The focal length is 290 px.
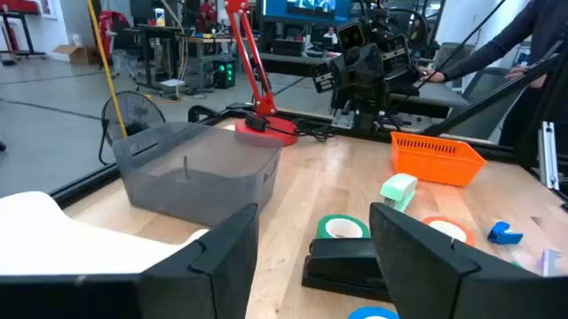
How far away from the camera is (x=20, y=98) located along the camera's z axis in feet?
11.103

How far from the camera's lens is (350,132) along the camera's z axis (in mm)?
723

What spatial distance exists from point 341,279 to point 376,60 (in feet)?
1.301

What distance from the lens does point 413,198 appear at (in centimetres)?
46.9

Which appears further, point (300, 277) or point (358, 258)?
point (300, 277)

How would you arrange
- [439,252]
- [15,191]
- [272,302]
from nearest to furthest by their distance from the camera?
1. [439,252]
2. [272,302]
3. [15,191]

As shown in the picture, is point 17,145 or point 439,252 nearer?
point 439,252

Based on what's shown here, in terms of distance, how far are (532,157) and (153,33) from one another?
434.9 cm

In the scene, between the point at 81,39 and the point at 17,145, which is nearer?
the point at 17,145

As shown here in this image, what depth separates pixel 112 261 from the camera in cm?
22.0

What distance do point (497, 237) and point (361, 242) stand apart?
0.727 feet

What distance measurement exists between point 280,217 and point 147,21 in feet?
14.736

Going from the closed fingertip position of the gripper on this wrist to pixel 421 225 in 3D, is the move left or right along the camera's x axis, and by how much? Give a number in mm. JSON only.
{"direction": "right", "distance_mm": 30}

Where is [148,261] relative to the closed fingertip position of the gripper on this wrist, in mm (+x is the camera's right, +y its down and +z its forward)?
(-117, 58, 111)

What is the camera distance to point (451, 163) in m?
0.507

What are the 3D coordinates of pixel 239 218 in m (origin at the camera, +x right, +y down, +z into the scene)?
(-0.015, 0.018, 0.090)

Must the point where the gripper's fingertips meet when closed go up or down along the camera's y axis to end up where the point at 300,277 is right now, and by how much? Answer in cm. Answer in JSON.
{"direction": "down", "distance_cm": 9.9}

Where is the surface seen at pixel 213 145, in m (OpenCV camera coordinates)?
(-0.116, -0.026, 0.457)

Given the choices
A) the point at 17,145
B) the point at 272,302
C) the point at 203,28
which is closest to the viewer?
the point at 272,302

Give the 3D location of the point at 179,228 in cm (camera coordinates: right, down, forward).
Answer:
(-12.9, 8.0, 34.7)

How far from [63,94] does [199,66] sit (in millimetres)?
1770

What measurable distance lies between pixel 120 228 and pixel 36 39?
19.859 feet

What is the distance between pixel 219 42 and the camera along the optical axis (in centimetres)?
458.4

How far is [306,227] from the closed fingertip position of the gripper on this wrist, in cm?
26.9

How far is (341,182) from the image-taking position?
0.495 m

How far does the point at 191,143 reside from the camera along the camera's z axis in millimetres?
465

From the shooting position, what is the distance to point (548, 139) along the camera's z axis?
1.949 ft
